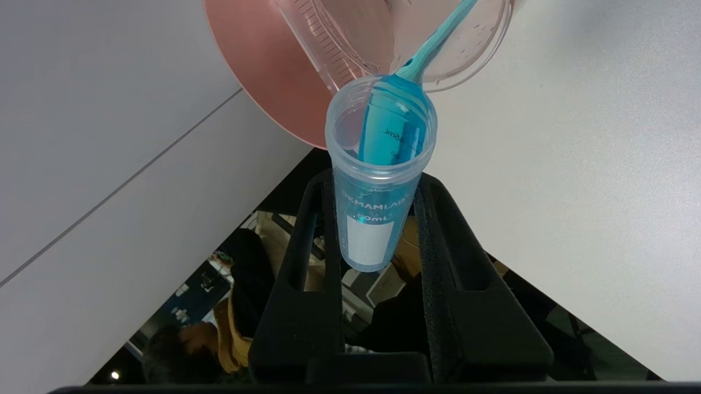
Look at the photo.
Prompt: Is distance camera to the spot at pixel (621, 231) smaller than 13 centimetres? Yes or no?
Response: no

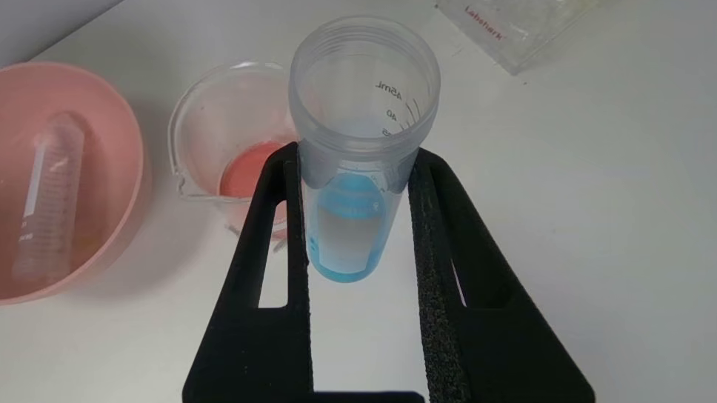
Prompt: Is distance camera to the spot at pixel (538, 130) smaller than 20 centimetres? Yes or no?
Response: no

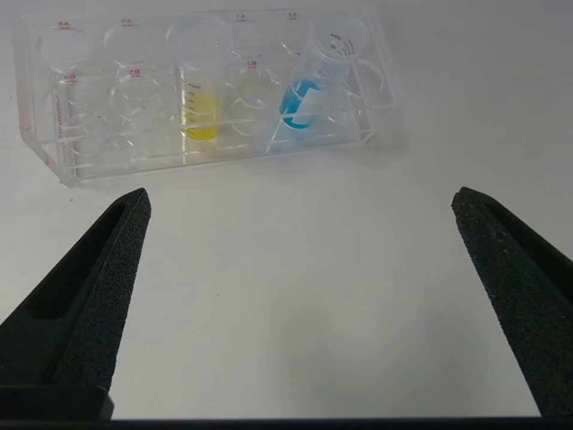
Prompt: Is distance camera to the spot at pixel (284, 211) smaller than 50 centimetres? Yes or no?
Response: yes

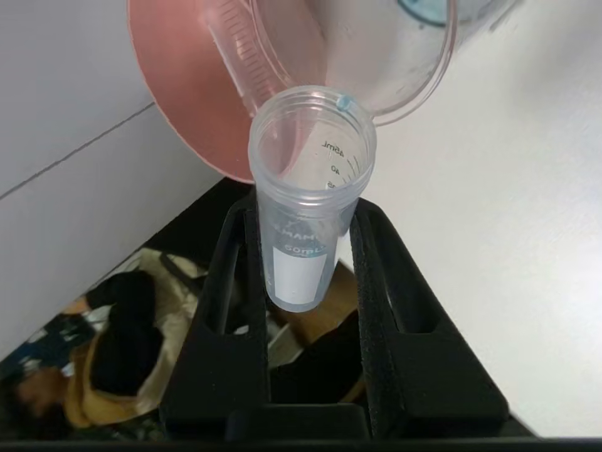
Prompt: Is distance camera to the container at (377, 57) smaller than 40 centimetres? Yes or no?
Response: yes

